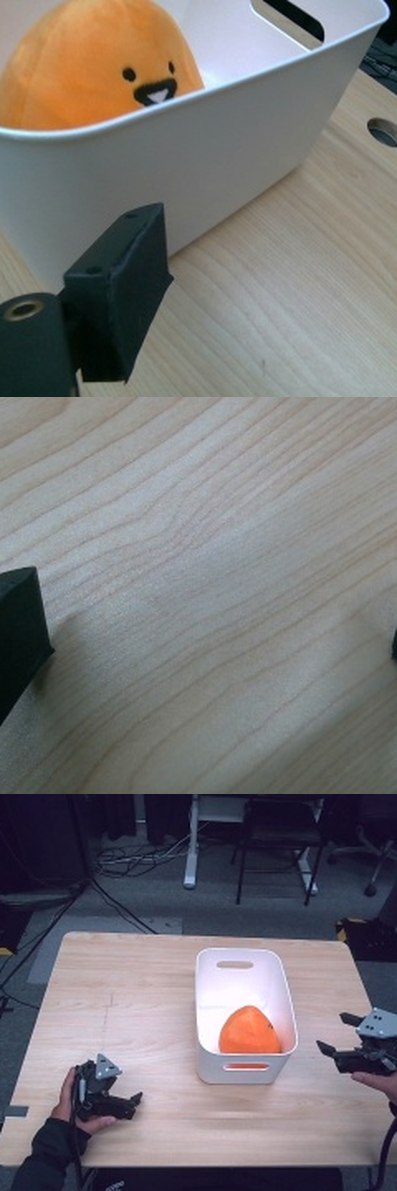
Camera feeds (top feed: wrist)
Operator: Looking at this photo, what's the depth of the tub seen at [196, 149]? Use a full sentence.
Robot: Seen from the camera, the tub seen at [196, 149] lies at a depth of 0.16 m.
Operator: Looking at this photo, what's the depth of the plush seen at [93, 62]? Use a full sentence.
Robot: Seen from the camera, the plush seen at [93, 62] lies at a depth of 0.16 m.
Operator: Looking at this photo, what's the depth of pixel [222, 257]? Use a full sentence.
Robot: Seen from the camera, pixel [222, 257] lies at a depth of 0.26 m.
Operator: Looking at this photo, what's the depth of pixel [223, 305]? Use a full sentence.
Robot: Seen from the camera, pixel [223, 305] lies at a depth of 0.24 m.
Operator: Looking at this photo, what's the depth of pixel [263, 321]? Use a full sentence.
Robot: Seen from the camera, pixel [263, 321] lies at a depth of 0.24 m.
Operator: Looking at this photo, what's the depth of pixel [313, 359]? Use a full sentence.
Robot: Seen from the camera, pixel [313, 359] lies at a depth of 0.22 m.
